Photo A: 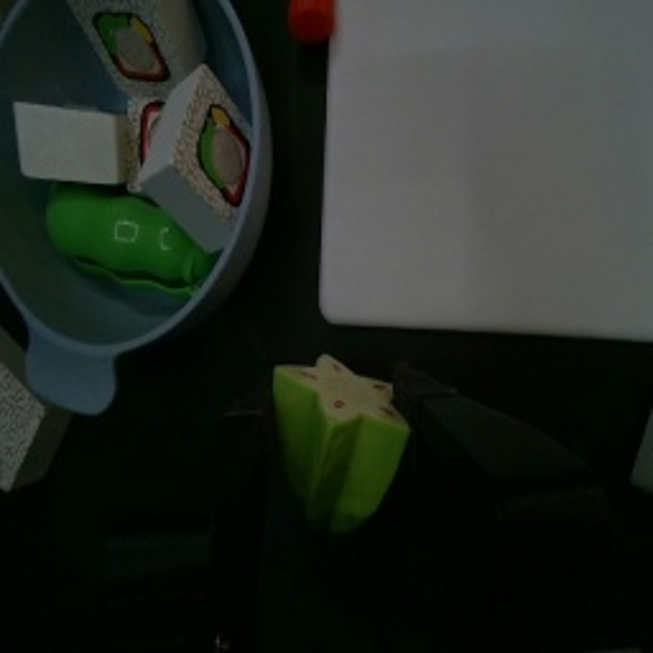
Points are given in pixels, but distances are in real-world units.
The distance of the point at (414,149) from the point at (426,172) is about 0.9 centimetres.
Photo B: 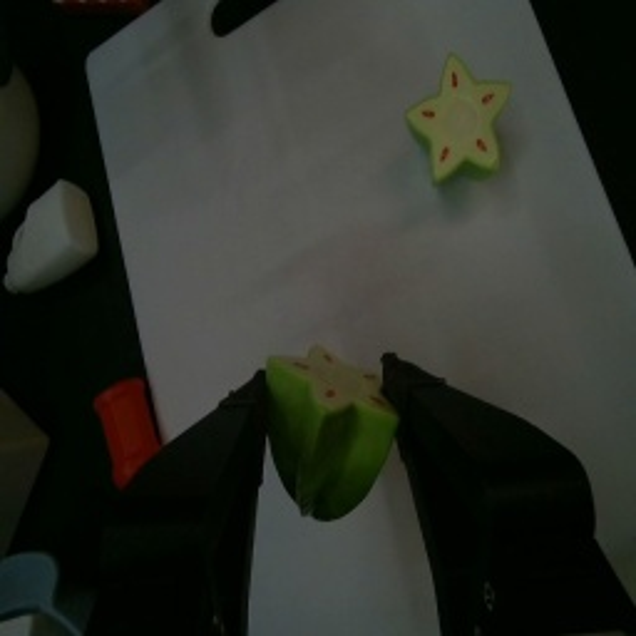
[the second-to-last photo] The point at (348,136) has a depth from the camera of 17.5 centimetres.
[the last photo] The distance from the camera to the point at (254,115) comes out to 22.9 centimetres.
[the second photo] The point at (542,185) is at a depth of 19.0 centimetres.
